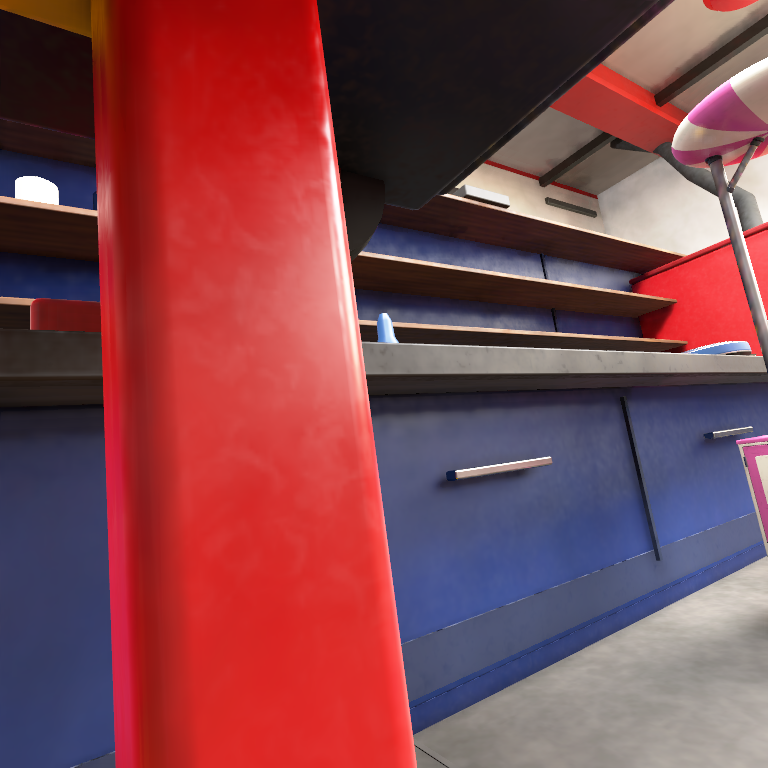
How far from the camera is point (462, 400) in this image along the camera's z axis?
5.290 ft

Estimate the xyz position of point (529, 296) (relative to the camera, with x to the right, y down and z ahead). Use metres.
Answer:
(1.063, -0.639, 3.572)

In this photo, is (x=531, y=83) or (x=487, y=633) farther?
(x=487, y=633)

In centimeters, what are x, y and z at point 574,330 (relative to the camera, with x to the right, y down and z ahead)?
(158.6, -44.5, 407.0)

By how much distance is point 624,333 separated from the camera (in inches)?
176.04

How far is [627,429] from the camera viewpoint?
2.057 meters

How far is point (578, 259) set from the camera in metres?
4.282

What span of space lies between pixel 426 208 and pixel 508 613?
2.414 meters

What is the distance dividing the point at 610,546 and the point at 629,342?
241.8 cm

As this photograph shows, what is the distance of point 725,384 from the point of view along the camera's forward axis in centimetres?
266.3

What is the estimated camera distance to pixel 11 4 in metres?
0.492

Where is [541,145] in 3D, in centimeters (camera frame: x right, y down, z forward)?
(208.6, -315.9, 647.6)

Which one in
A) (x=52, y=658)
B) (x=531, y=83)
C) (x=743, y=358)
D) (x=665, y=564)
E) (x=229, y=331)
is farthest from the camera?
(x=743, y=358)

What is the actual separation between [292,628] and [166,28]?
0.425 metres

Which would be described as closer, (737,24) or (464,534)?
(464,534)

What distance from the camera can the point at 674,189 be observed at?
22.868 ft

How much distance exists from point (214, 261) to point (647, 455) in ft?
7.253

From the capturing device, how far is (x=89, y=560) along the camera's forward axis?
0.982m

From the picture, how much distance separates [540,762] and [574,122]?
22.310ft

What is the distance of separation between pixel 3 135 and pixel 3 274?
1.934ft

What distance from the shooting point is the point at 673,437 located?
225.6 centimetres

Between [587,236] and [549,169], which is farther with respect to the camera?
[549,169]

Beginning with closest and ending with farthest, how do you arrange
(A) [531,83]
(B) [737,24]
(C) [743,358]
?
(A) [531,83]
(C) [743,358]
(B) [737,24]
